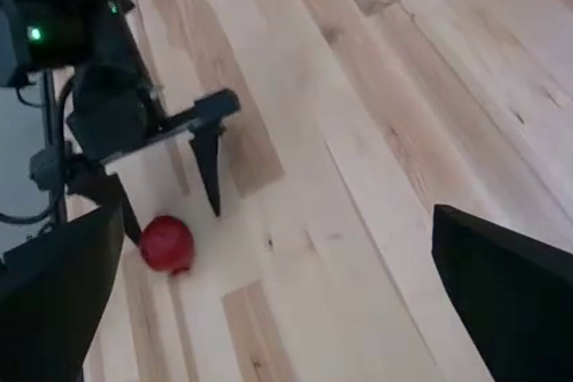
[request] Looking at the dark red fruit, how wide is it in mm? Roughly is fine. Write numbers in words.
[reply] Forty-five millimetres
